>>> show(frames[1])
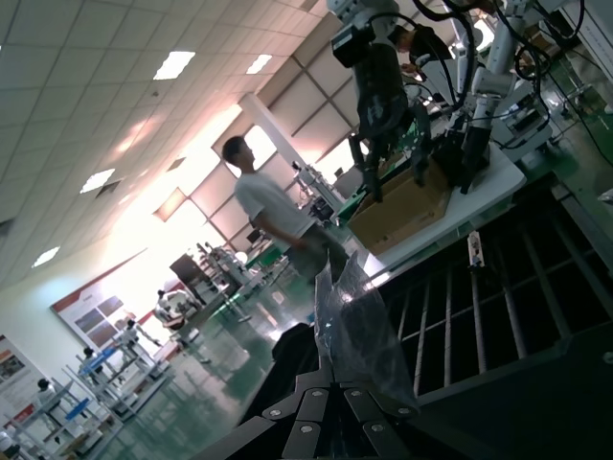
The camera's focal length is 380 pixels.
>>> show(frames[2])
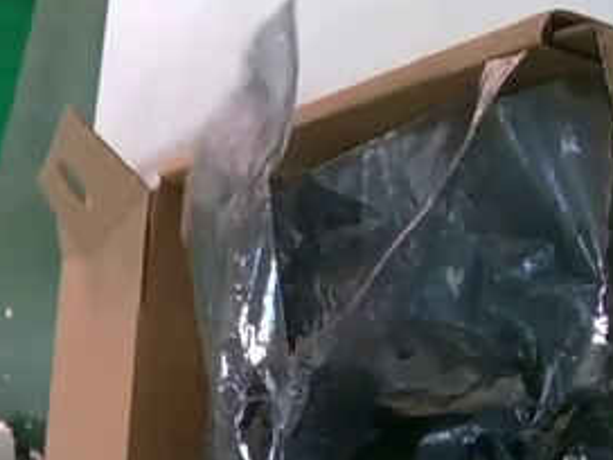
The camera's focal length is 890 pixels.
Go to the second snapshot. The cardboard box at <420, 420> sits 0.28 m from the camera.
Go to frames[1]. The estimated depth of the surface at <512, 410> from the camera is 0.30 m.
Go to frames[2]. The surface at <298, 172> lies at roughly 0.32 m from the camera.
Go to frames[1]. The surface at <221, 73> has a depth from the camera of 6.43 m.
